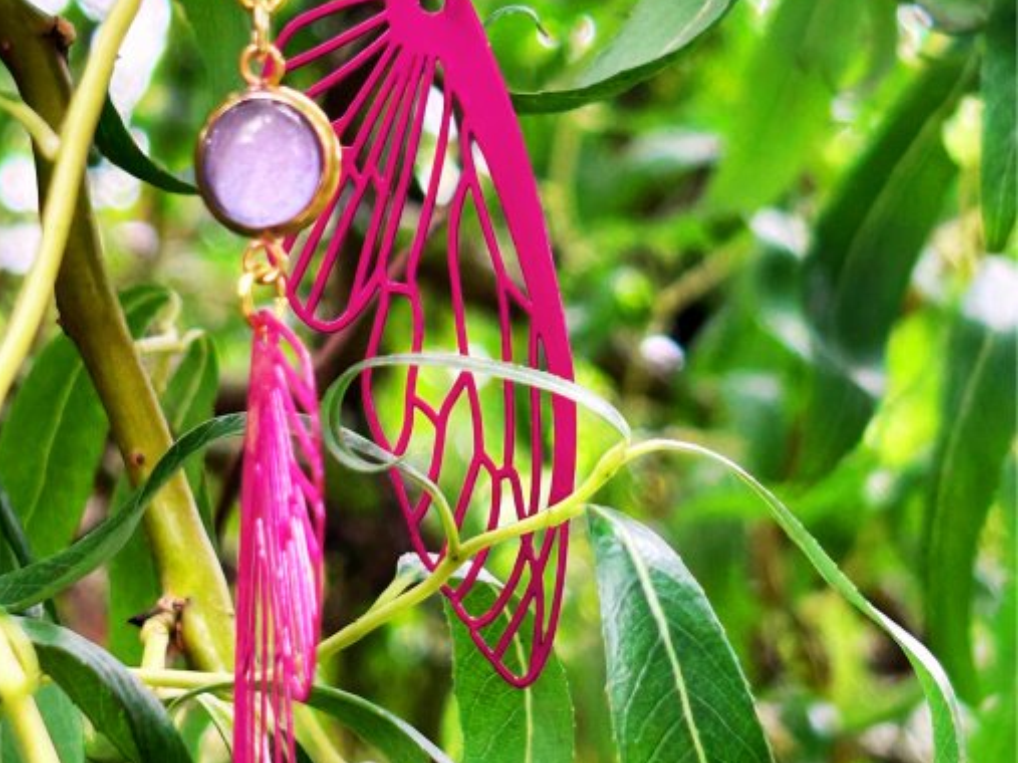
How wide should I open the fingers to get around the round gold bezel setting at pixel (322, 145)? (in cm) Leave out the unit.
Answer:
1.2
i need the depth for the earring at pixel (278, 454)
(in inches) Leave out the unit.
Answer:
9.8
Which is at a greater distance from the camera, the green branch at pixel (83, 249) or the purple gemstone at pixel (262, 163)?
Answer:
green branch
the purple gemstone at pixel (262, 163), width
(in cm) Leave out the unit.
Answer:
1.0
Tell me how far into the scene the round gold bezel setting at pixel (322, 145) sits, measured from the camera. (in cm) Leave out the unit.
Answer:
25.2
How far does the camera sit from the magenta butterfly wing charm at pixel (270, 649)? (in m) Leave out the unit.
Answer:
0.252
